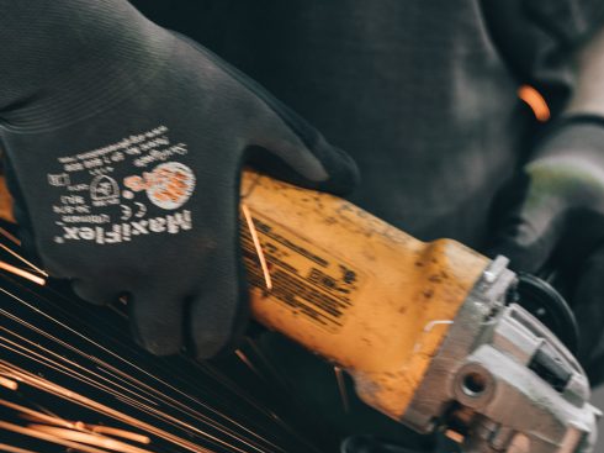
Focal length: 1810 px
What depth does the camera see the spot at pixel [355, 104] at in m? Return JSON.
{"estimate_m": 0.852}
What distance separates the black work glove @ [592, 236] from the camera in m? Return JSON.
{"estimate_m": 0.870}
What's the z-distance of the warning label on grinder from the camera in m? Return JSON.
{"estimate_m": 0.743}
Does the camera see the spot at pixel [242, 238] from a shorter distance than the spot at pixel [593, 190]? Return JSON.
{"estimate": true}
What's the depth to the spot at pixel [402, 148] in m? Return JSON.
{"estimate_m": 0.865}
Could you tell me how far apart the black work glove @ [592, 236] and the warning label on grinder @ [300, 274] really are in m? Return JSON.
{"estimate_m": 0.185}
